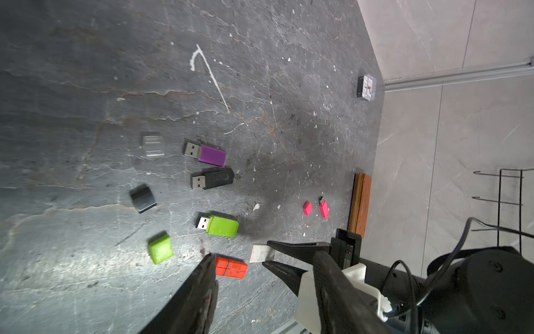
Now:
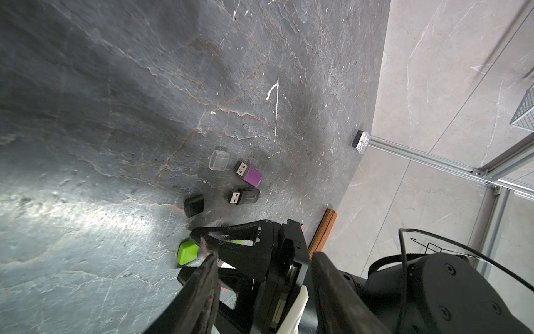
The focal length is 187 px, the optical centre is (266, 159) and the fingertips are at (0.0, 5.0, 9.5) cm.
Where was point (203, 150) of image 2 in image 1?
[129, 141]
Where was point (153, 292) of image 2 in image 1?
[137, 298]
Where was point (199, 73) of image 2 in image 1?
[78, 61]
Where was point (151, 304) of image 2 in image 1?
[142, 311]
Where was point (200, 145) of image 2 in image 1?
[121, 137]
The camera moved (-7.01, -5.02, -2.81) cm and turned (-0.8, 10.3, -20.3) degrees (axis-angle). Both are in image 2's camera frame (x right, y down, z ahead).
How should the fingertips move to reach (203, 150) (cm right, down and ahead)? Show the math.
Same point in image 1: (129, 141)
Lens distortion: small
Corrected for the turn = (129, 141) rotated by (0.8, -10.3, 20.3) degrees = (88, 74)
Parallax in x = 88 − 203 = -115 px
Pixels from centre = 88 − 266 = -178 px
Depth = (focal length × move right − pixels from centre × move ahead) / parallax = (187 × (-7.01) − (-178) × (-2.81)) / (-115) = (-1310.87 − 500.18) / (-115) = -1811.05 / (-115) = 15.7 cm
Right of the camera = (x − centre x) × depth / focal length = (203 − 266) × 15.7 / 187 = -5.3 cm
Down from the camera = (y − centre y) × depth / focal length = (150 − 159) × 15.7 / 187 = -0.8 cm
Offset = (right, down, depth) − fingertips = (-5.3, -0.8, 15.7) − (0.0, 5.0, 9.5) = (-5.3, -5.8, 6.2) cm
Between the fingers? no
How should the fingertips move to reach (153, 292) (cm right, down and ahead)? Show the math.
Same point in image 1: (137, 298)
Lens distortion: small
Corrected for the turn = (137, 298) rotated by (0.8, -10.3, 20.3) degrees = (31, 250)
Parallax in x = 31 − 153 = -122 px
Pixels from centre = 31 − 266 = -235 px
Depth = (focal length × move right − pixels from centre × move ahead) / parallax = (187 × (-7.01) − (-235) × (-2.81)) / (-122) = (-1310.87 − 660.35) / (-122) = -1971.22 / (-122) = 16.2 cm
Right of the camera ≈ -9.8 cm
Down from the camera ≈ 10.8 cm
Offset = (right, down, depth) − fingertips = (-9.8, 10.8, 16.2) − (0.0, 5.0, 9.5) = (-9.8, 5.8, 6.7) cm
Between the fingers? no
